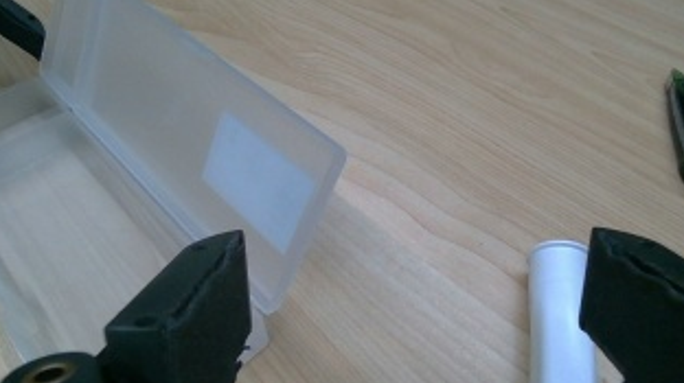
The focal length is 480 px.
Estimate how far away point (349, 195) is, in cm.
23.7
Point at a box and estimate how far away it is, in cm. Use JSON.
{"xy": [134, 154], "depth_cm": 22.5}
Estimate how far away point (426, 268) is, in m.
0.212
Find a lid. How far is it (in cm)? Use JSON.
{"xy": [233, 163], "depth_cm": 18.5}
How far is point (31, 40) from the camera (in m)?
0.260
